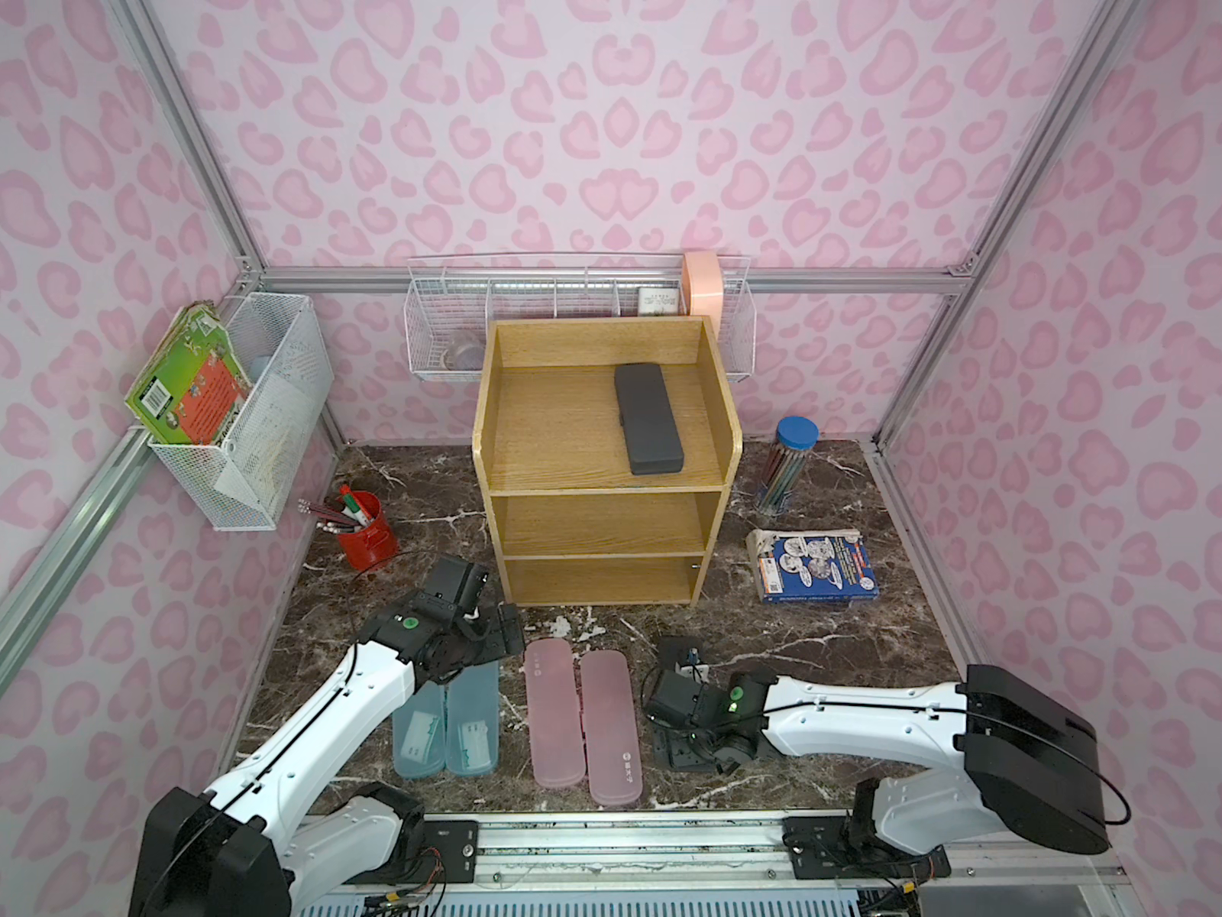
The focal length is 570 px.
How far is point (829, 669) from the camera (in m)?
0.912
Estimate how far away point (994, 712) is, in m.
0.491
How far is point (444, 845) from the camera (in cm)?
75.1
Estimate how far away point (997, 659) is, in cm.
95.8
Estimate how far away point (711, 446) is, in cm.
77.9
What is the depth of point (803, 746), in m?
0.558
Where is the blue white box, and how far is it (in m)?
(787, 565), 1.001 m
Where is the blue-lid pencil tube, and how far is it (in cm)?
(797, 435), 96.4 cm
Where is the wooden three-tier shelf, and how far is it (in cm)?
(576, 527), 88.6 cm
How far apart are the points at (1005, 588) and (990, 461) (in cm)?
21.4
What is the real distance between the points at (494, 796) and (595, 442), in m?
0.515
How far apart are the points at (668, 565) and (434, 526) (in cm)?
45.3
